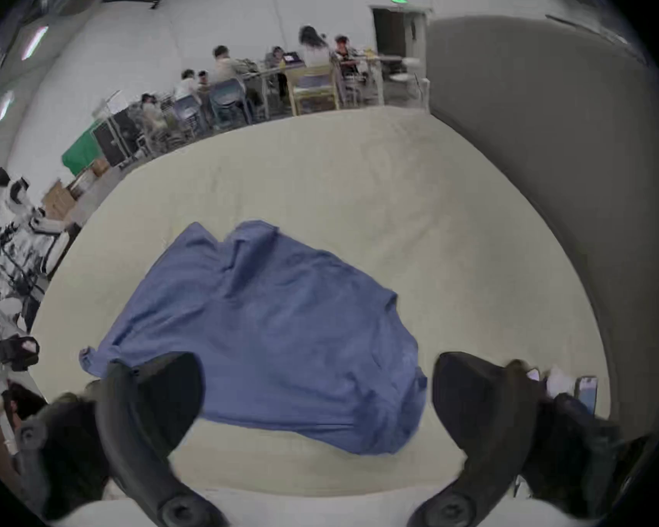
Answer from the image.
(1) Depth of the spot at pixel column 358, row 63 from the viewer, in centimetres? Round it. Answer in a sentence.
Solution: The spot at pixel column 358, row 63 sits 273 cm from the camera.
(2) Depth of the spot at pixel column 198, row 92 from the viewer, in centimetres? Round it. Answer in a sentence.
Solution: The spot at pixel column 198, row 92 sits 212 cm from the camera.
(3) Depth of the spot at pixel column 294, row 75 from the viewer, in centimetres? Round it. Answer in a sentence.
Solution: The spot at pixel column 294, row 75 sits 186 cm from the camera.
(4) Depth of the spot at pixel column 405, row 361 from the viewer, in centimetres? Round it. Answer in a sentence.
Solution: The spot at pixel column 405, row 361 sits 28 cm from the camera.
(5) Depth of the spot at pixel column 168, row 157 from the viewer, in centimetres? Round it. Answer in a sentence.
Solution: The spot at pixel column 168, row 157 sits 102 cm from the camera.
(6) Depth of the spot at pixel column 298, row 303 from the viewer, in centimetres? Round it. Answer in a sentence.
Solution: The spot at pixel column 298, row 303 sits 36 cm from the camera.
